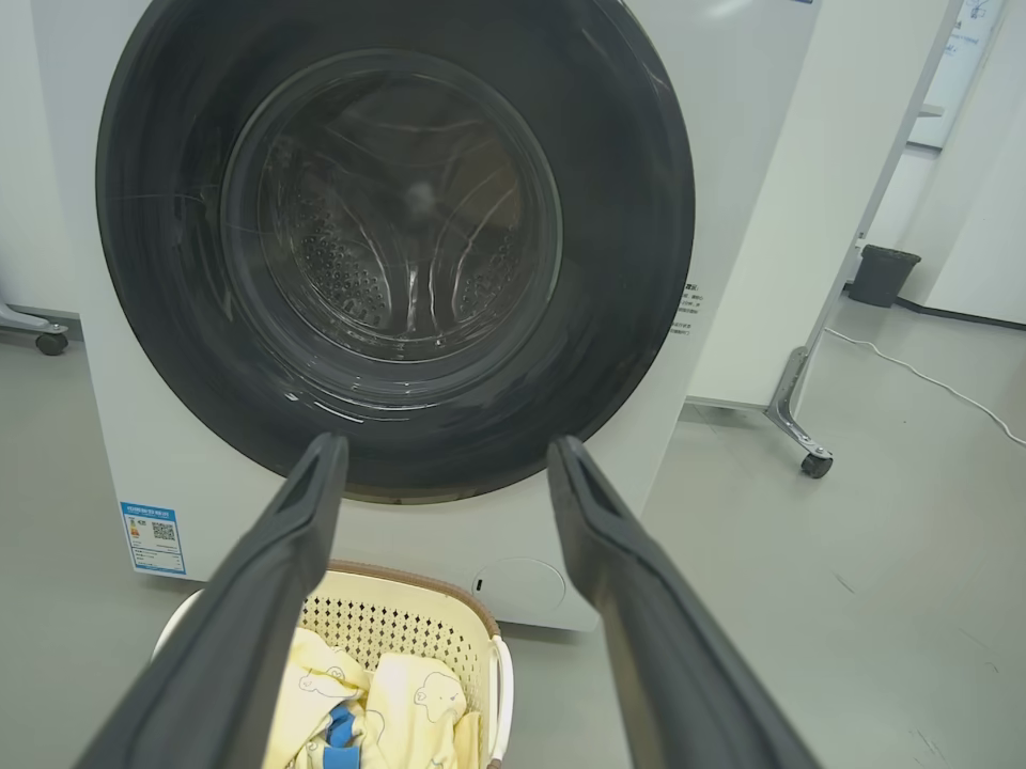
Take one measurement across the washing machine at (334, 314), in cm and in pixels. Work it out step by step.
Actual span ≈ 58.2 cm
Edges: (81, 314), (713, 314)
Apparent span = 713 − 81 = 632 px
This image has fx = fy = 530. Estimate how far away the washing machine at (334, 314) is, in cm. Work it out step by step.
Distance from the camera = focal length × actual span / apparent span = 530 × 58.2 / 632 = 48.8 cm
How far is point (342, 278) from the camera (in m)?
0.523
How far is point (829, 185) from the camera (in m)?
1.034
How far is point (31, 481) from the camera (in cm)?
81.1
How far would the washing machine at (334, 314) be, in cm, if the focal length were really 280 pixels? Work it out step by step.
Distance from the camera = focal length × actual span / apparent span = 280 × 58.2 / 632 = 25.8 cm
